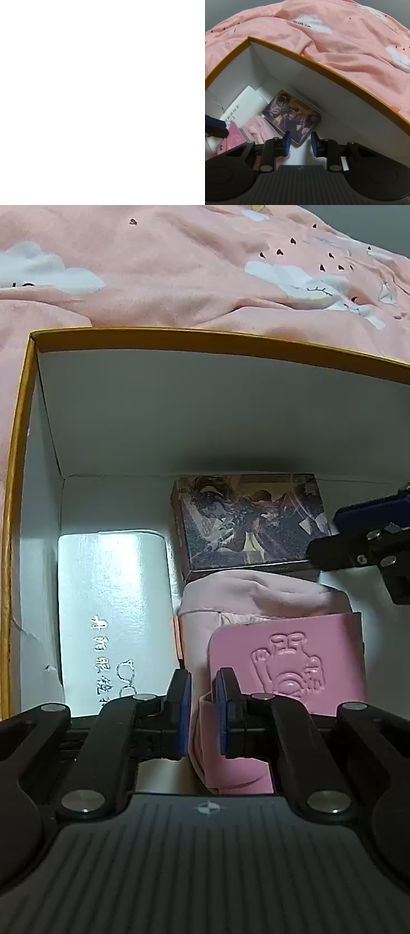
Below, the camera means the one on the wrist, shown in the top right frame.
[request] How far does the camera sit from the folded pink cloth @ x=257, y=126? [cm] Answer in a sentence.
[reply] Seen from the camera, the folded pink cloth @ x=257, y=126 lies at a depth of 17.0cm.
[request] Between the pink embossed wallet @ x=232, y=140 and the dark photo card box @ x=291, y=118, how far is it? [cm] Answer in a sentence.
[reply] The distance from the dark photo card box @ x=291, y=118 to the pink embossed wallet @ x=232, y=140 is 9.9cm.
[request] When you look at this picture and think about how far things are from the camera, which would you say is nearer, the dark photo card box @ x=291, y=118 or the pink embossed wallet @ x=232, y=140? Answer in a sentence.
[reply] For the dark photo card box @ x=291, y=118 versus the pink embossed wallet @ x=232, y=140, closer to the camera is the pink embossed wallet.
